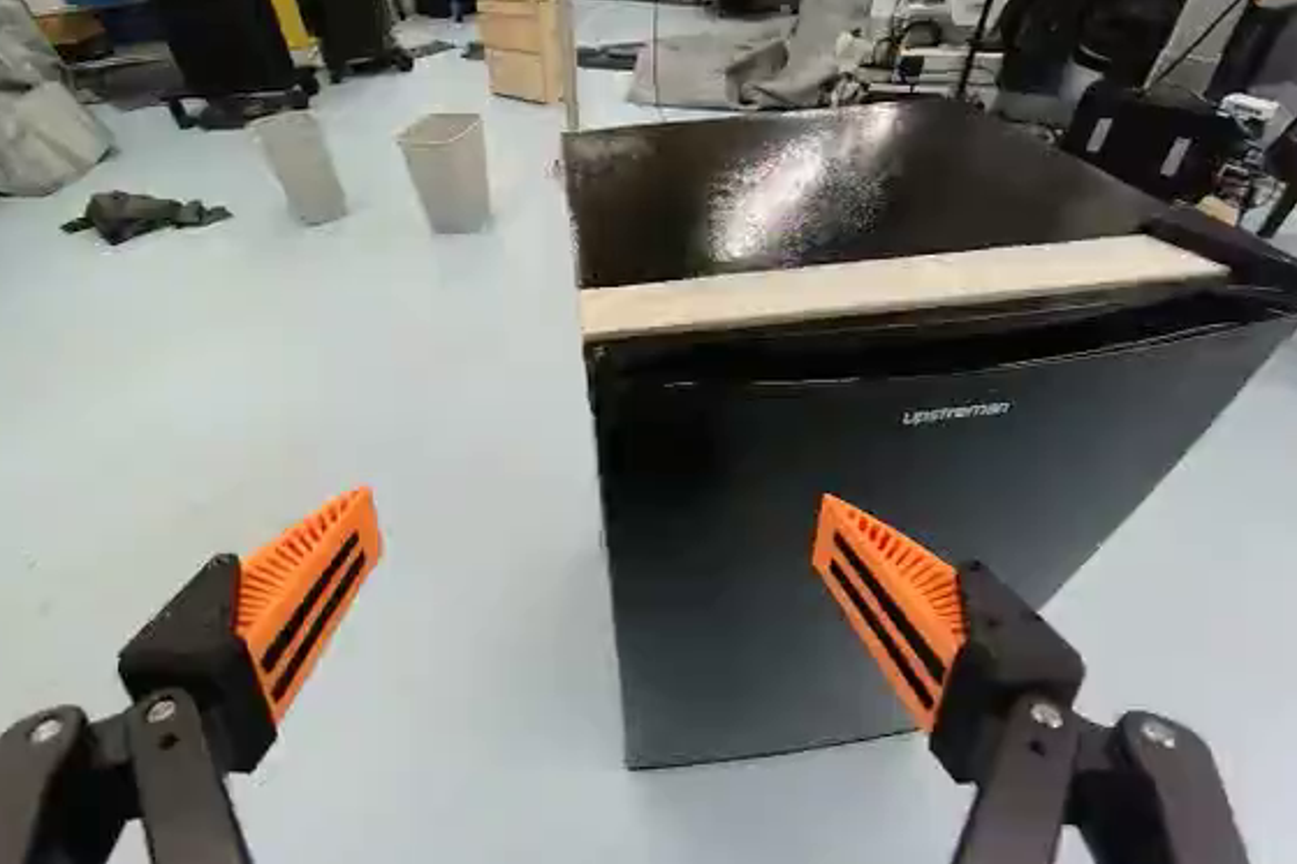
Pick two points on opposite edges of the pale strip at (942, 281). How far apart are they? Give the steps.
Real size ≈ 42.5 cm
Opposite edges: (579, 315), (1204, 257)
Size in the image = √((1204 − 579)² + (315 − 257)²) = 628 px
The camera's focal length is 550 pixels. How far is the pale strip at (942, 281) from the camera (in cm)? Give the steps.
Depth = focal length × real size / size in the image = 550 × 42.5 / 628 = 37.2 cm
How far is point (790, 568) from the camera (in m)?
0.47
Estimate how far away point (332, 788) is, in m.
0.81
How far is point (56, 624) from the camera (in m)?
1.03
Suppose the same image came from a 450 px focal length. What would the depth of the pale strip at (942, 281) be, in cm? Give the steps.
Depth = focal length × real size / size in the image = 450 × 42.5 / 628 = 30.5 cm
